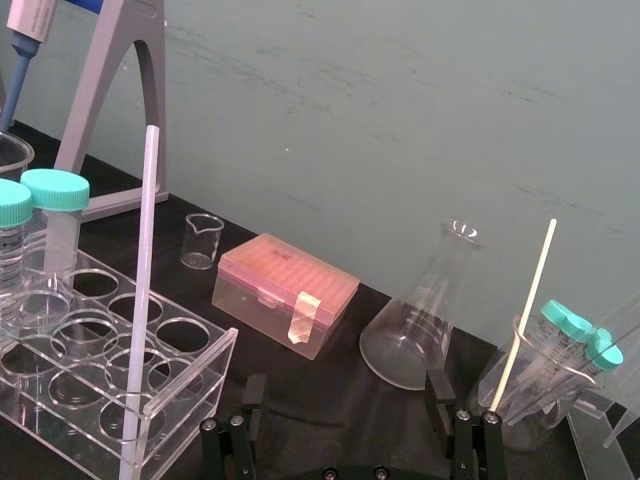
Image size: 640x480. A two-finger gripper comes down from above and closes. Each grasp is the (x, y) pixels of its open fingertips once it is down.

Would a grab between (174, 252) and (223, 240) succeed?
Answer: Yes

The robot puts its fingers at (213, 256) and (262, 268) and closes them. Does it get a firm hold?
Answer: No

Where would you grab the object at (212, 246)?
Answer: [[171, 240], [228, 251]]

